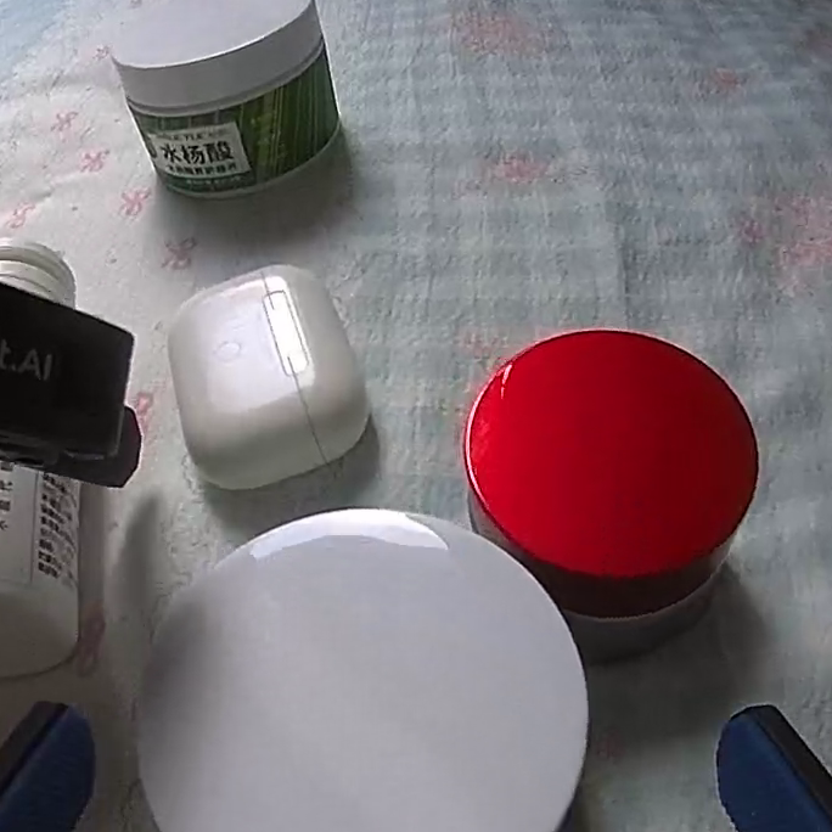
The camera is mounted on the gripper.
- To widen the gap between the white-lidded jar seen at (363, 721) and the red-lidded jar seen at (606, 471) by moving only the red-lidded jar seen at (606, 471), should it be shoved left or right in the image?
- right
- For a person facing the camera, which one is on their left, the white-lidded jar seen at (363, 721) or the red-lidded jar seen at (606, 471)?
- the red-lidded jar
